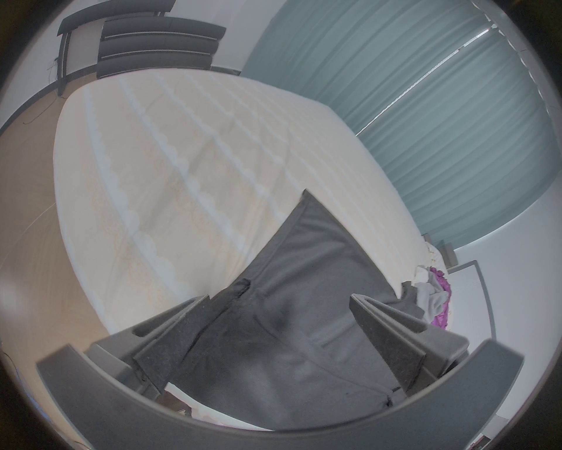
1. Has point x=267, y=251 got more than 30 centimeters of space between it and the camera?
nope
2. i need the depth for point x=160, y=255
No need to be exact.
0.11 meters
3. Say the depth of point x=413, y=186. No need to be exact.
1.14 meters
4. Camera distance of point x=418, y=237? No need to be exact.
0.91 meters
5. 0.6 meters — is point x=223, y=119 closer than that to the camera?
yep
